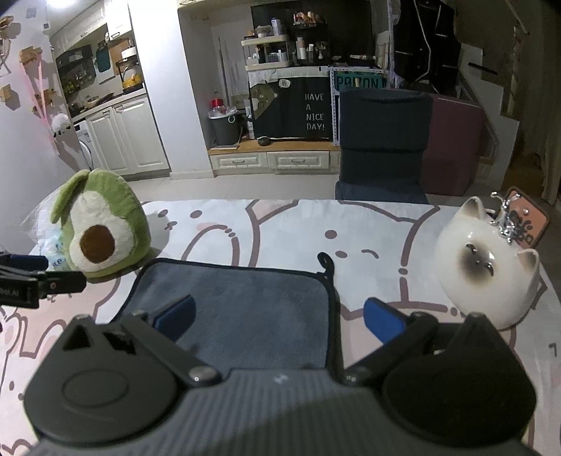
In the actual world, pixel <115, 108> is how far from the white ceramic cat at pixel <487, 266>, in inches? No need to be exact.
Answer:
The segment joining pixel <115, 108> and the white ceramic cat at pixel <487, 266> has a length of 106in.
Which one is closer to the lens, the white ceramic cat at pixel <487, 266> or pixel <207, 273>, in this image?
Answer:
Between the white ceramic cat at pixel <487, 266> and pixel <207, 273>, the one more in the foreground is the white ceramic cat at pixel <487, 266>.
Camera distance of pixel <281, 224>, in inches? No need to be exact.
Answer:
The z-distance from the camera to pixel <281, 224> is 18in.
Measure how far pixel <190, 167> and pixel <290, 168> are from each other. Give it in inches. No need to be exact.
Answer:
Pixel <190, 167> and pixel <290, 168> are 36in apart.
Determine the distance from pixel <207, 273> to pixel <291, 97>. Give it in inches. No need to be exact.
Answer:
In the real scene, pixel <207, 273> and pixel <291, 97> are separated by 69in, point to point.
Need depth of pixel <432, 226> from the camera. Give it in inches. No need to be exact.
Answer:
From the lens, pixel <432, 226> is about 16in away.
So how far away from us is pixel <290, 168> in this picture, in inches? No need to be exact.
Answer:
In camera coordinates, pixel <290, 168> has a depth of 81in.
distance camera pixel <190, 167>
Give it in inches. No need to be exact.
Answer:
Along the camera's viewing axis, pixel <190, 167> is 86in out.
